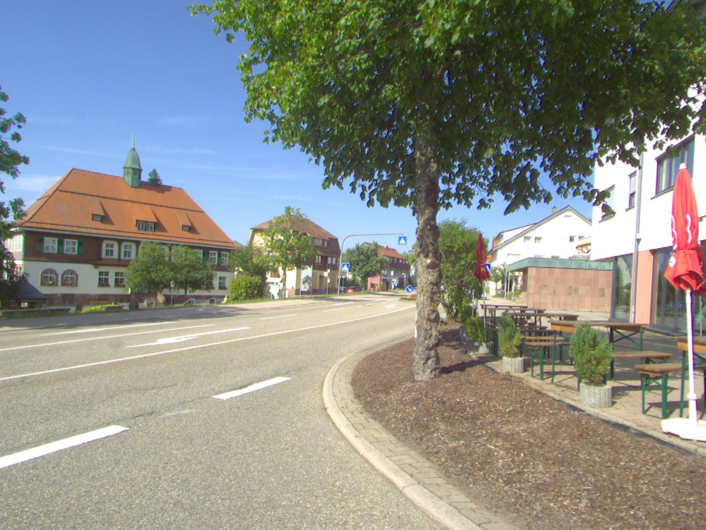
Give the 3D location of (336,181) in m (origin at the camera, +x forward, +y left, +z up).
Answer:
(8.75, 0.31, 1.52)

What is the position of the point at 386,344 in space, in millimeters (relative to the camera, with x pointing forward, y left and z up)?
(11455, -848, -1928)

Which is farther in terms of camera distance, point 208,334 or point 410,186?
point 208,334

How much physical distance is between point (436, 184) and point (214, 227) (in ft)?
223

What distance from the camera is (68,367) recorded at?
25.7ft

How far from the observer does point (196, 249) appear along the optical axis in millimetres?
57397

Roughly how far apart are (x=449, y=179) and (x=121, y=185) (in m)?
66.9

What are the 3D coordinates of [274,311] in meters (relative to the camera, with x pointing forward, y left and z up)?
(22.39, 3.85, -2.21)

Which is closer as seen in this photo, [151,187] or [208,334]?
[208,334]

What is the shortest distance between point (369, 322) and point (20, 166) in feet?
46.7

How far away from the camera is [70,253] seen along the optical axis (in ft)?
180

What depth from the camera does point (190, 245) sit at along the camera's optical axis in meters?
65.4

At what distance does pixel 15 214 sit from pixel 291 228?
734 inches

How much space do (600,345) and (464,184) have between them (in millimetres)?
3562

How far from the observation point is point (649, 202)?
1529 centimetres

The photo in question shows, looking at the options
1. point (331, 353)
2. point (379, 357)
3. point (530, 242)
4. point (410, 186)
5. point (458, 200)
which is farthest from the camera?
point (530, 242)

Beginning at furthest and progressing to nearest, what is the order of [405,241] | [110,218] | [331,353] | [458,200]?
[110,218]
[405,241]
[331,353]
[458,200]

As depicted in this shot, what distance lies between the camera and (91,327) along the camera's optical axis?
46.0 feet

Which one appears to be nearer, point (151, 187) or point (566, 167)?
point (566, 167)

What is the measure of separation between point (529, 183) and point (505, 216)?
0.78 m

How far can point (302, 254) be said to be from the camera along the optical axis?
32.5 metres

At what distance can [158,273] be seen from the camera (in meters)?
52.3

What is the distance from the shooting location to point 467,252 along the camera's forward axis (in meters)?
17.4
